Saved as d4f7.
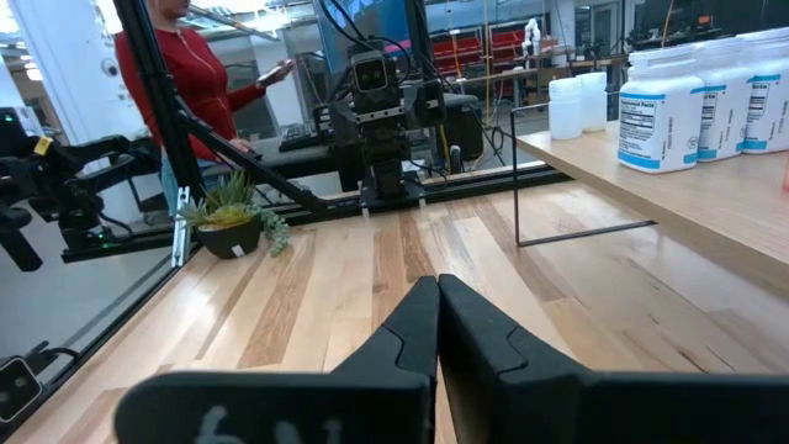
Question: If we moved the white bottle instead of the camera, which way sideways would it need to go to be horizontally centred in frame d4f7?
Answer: left

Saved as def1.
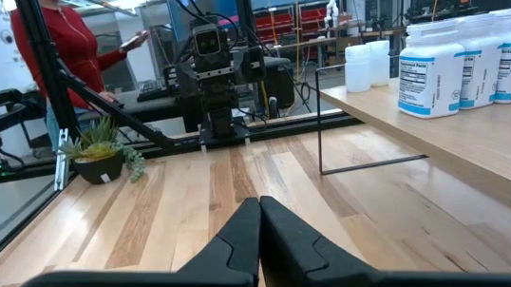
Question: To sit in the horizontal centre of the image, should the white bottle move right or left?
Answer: left

